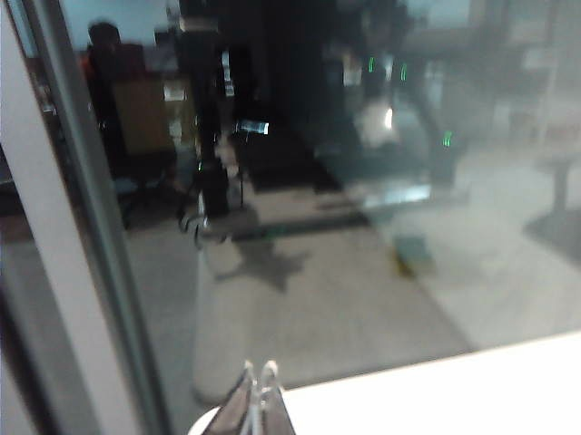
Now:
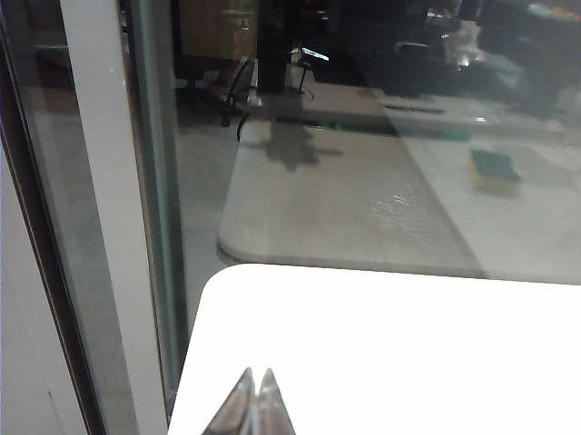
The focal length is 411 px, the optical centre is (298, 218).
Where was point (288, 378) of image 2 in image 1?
out of view
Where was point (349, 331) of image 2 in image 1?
out of view
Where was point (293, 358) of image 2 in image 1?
out of view
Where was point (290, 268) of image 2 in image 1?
hidden
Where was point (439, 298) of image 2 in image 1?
[392, 395]
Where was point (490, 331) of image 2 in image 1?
[433, 416]
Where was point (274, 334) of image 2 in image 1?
out of view
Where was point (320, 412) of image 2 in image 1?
out of view
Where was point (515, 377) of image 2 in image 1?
out of view
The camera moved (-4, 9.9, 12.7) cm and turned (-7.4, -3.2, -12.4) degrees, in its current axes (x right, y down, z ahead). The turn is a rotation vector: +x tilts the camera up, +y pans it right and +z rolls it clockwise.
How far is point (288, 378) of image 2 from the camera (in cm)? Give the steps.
Same point in image 1: out of view, so can't triangulate
Depth ~ 32.7 cm
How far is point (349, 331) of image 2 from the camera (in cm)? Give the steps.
Same point in image 1: out of view, so can't triangulate
Depth ~ 37.6 cm
